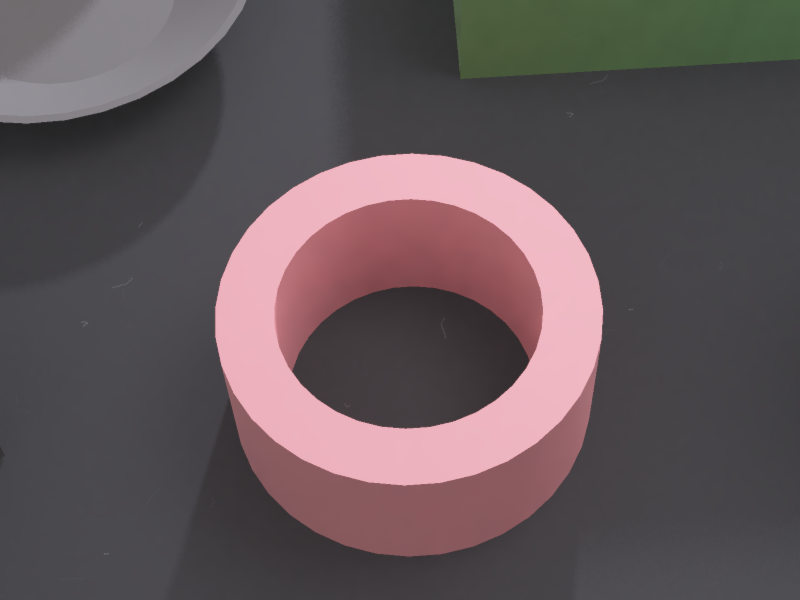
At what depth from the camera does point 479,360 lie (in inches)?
19.50

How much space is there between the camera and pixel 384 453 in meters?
0.426

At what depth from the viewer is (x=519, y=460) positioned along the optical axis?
428 mm

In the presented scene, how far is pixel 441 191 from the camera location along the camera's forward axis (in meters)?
0.471

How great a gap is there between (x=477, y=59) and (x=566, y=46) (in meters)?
0.031

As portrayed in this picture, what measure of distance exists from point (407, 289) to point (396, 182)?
0.049m

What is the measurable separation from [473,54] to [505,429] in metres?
0.166

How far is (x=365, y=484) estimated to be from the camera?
0.423 metres

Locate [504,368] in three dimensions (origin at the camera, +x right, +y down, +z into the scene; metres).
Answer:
(0.032, 0.021, 0.494)

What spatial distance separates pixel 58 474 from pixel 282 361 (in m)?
0.087

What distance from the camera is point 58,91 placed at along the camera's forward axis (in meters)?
0.547

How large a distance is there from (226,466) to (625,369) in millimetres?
126

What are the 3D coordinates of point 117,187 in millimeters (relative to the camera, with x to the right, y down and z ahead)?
(-95, -38, 535)

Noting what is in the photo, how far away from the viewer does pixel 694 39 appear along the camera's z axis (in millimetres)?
544

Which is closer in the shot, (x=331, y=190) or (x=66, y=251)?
(x=331, y=190)

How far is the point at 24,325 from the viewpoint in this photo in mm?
507

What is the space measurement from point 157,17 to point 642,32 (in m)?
0.172

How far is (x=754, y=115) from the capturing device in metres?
0.543

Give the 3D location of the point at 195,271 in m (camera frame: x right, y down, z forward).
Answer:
(-0.066, -0.009, 0.516)

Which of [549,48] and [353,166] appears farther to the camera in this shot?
[549,48]
